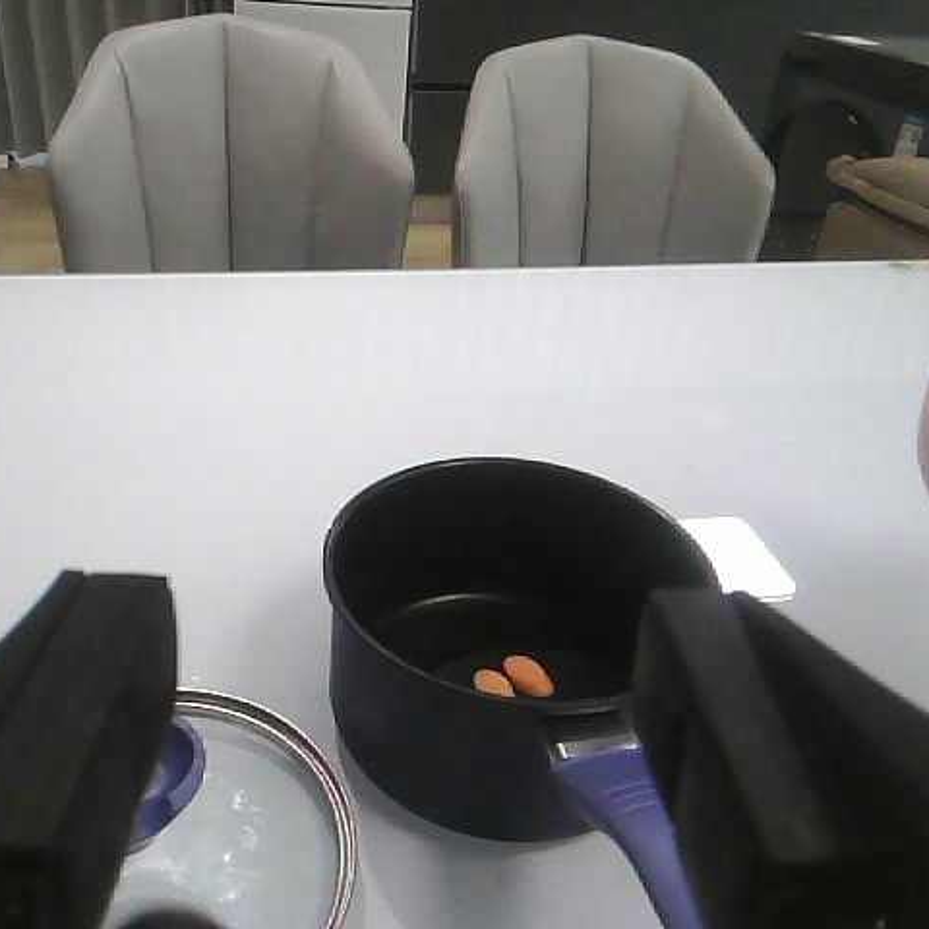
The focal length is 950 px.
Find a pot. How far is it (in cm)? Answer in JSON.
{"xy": [467, 562], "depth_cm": 49.8}
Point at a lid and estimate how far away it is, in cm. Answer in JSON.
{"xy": [260, 852], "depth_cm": 38.0}
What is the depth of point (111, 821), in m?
0.082
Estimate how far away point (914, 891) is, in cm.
6.9
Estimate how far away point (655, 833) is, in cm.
28.2
